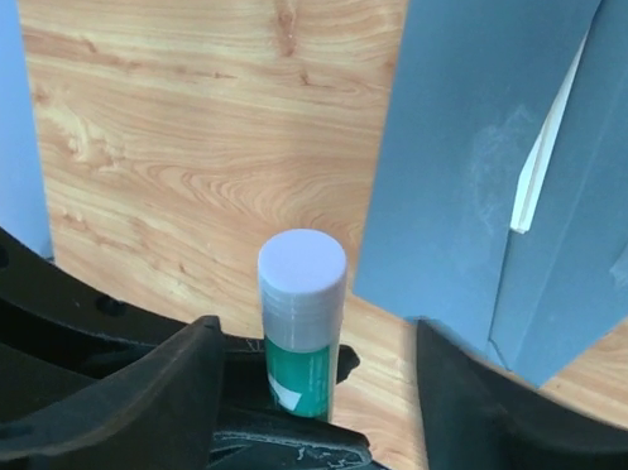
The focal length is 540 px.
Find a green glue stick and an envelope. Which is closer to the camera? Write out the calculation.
Green glue stick: pixel (301, 255), depth ≈ 12.5 cm
Envelope: pixel (509, 25), depth ≈ 25.3 cm
Comparison: 12.5 < 25.3
Closer to the camera: green glue stick
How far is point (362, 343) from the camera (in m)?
0.370
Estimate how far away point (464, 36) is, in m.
0.267
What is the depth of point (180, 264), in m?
0.469
